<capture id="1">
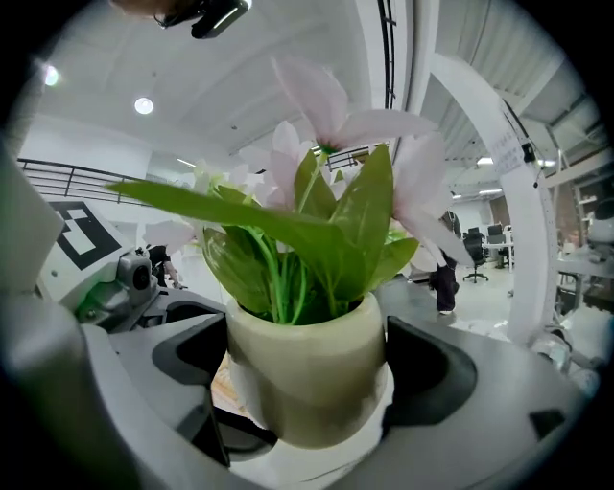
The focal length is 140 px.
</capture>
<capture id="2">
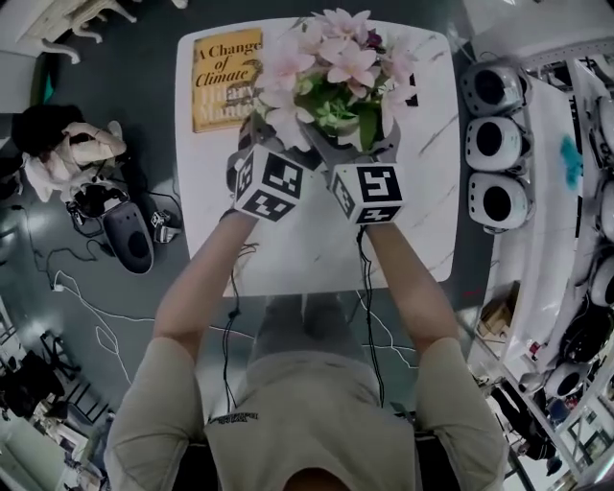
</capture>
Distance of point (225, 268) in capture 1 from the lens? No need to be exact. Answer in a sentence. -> The z-distance from the camera to point (225, 268) in capture 1 is 10 centimeters.
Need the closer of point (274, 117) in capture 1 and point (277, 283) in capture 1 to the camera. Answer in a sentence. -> Of point (274, 117) in capture 1 and point (277, 283) in capture 1, the lower depth value goes to point (277, 283) in capture 1.
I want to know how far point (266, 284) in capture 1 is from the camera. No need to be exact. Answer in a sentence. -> The distance from the camera to point (266, 284) in capture 1 is 10 centimeters.
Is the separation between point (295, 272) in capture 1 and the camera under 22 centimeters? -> yes
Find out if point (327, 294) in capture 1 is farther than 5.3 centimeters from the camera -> yes
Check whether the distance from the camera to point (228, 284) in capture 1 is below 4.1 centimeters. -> no
